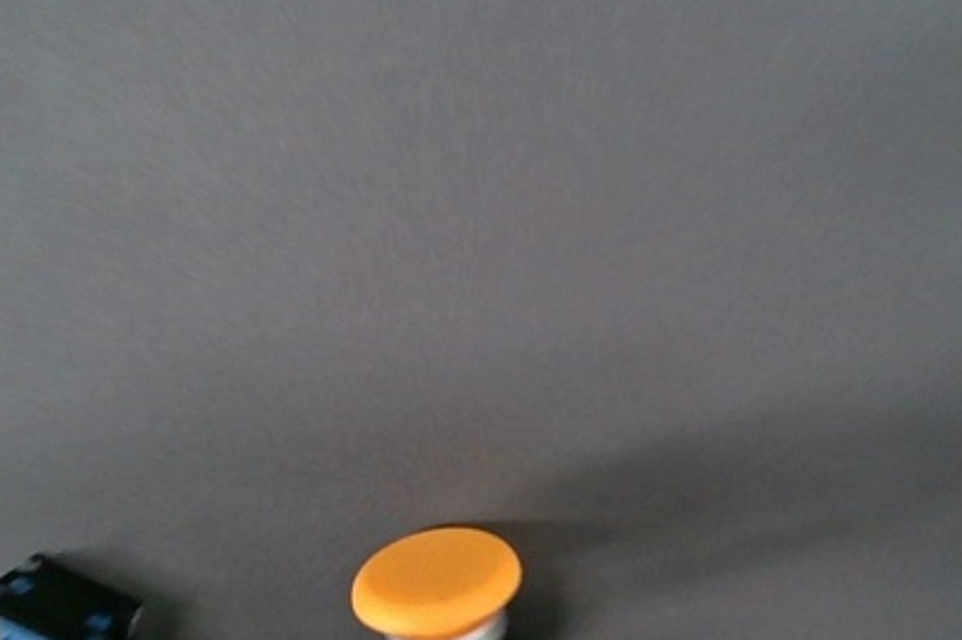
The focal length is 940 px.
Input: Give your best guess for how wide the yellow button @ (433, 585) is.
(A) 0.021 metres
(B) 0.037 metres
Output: B
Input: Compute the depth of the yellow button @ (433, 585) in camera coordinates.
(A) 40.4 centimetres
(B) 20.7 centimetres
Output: B
